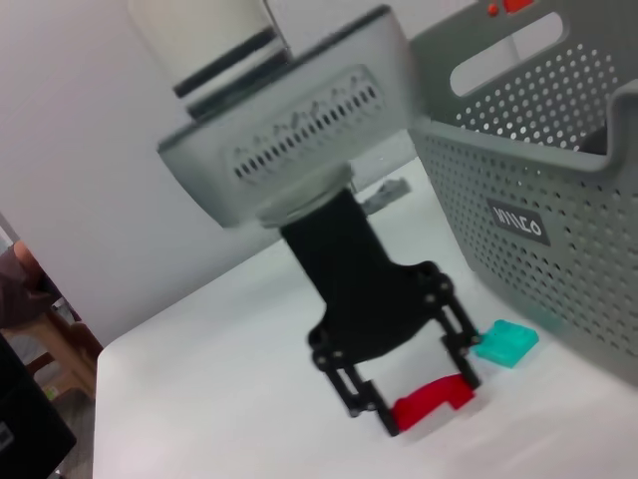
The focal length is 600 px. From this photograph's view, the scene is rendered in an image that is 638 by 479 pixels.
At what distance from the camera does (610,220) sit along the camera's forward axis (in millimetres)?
266

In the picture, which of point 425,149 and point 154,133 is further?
point 154,133

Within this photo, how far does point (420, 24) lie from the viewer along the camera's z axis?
75.0cm

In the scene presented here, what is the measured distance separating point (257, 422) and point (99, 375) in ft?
0.93

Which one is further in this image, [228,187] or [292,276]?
[292,276]

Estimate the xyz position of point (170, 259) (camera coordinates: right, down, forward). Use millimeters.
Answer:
(-193, 21, 756)

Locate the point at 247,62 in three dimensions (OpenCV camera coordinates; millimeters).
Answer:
(-33, -77, 257)

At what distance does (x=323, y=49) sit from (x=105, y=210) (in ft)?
1.75

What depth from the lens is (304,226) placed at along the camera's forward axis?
0.998ft

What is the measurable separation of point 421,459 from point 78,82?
0.53m

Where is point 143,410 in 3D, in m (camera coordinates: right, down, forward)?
(-0.169, 0.155, 0.564)

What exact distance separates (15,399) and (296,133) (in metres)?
0.63

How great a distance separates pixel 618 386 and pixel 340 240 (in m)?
0.18

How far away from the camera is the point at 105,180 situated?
70.4 cm

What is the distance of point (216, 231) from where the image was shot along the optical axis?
76.1cm

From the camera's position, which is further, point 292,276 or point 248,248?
point 248,248

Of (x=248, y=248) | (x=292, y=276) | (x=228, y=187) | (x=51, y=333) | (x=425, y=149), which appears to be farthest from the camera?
(x=51, y=333)

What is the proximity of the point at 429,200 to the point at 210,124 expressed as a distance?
45.1cm

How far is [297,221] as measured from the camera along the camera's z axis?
300 mm

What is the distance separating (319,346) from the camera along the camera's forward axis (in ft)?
1.12

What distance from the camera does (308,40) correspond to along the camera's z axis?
71.6 centimetres

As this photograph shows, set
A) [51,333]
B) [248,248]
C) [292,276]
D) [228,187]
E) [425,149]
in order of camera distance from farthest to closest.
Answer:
[51,333] → [248,248] → [292,276] → [425,149] → [228,187]

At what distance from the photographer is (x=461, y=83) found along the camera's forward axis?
79.1 cm
